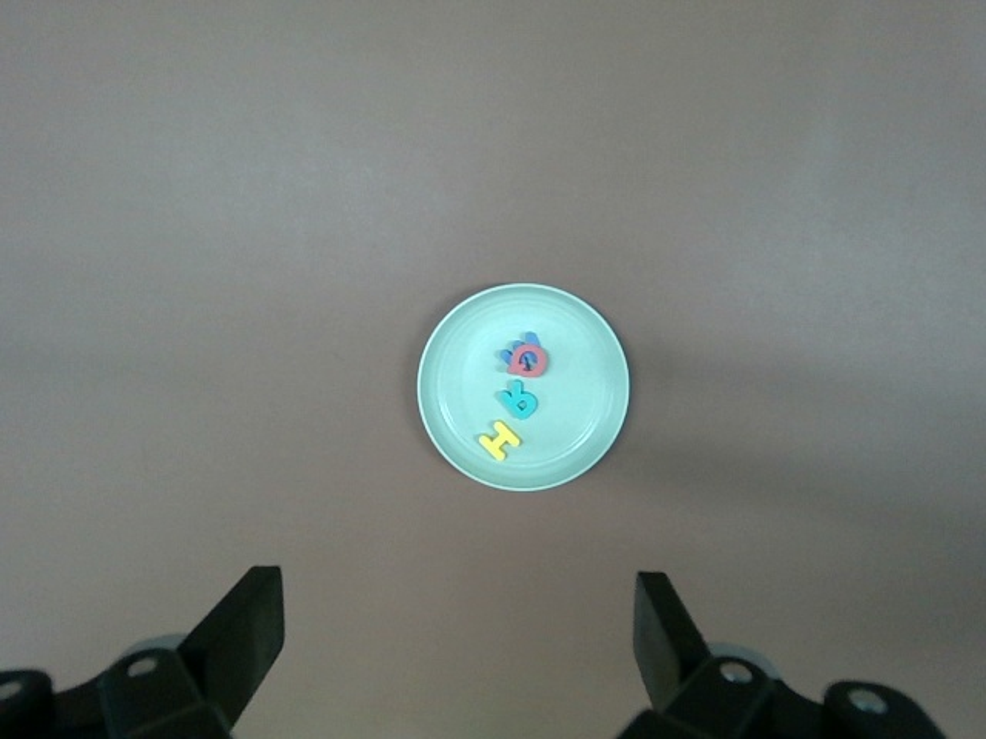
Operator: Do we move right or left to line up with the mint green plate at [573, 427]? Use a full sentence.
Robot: The side of the gripper that the mint green plate at [573, 427] is on is the right.
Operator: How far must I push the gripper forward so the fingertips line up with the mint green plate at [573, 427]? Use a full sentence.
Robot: In the pointing direction, the distance still to close between the jaws and the mint green plate at [573, 427] is 425 millimetres.
